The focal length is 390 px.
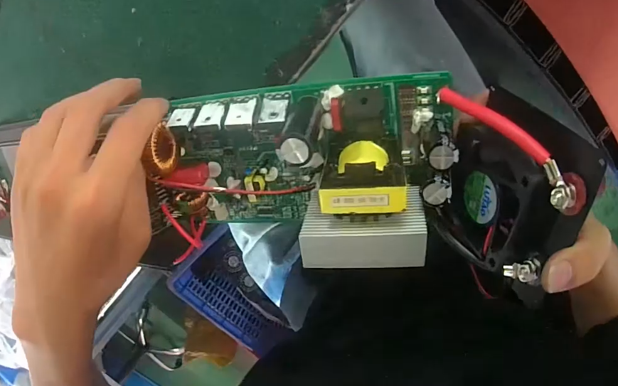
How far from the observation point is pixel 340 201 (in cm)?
19.3

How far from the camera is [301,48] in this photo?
21.0 centimetres

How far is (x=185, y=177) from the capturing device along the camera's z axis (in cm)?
23.7

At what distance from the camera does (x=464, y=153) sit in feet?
0.675

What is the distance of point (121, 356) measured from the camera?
1668 mm

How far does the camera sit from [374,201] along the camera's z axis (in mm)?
190

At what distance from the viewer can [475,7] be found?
0.560 m

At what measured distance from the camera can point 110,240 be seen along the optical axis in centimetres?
17.4

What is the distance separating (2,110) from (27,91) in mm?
54

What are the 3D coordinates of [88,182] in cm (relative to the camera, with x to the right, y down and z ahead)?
(-10.0, -0.4, 15.5)

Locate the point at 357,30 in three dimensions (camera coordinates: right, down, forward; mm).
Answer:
(67, -196, 445)

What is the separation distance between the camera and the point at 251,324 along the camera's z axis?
3.697 ft

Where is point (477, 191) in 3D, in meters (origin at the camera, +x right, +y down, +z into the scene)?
(0.093, 0.000, 0.197)
